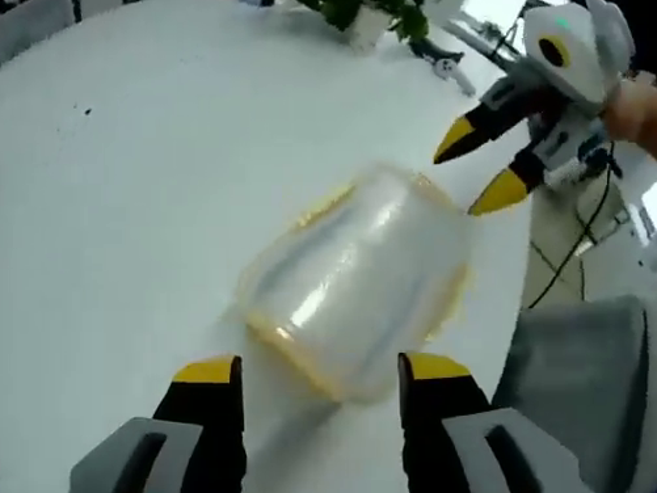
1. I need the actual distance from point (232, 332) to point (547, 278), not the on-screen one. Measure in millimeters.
2377
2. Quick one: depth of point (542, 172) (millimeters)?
149
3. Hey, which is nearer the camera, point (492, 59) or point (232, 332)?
point (232, 332)
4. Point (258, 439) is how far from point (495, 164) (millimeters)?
556
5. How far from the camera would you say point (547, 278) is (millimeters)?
1705
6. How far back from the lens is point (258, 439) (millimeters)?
161
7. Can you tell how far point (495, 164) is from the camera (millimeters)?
452
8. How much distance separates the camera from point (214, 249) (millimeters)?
218
